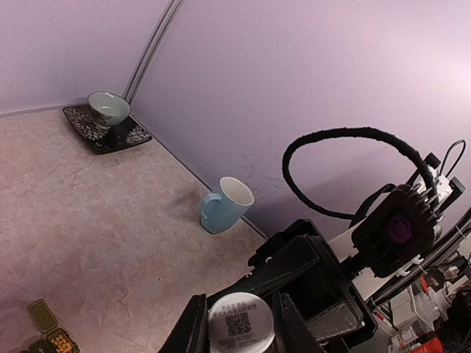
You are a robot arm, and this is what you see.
Prompt: Right or left — which way should the gripper go to line up with the pale blue ceramic mug?
Response: Left

Prompt: camera-relative depth of the pale blue ceramic mug versus the white cap at pixel (x=239, y=318): farther or closer?
Response: Farther

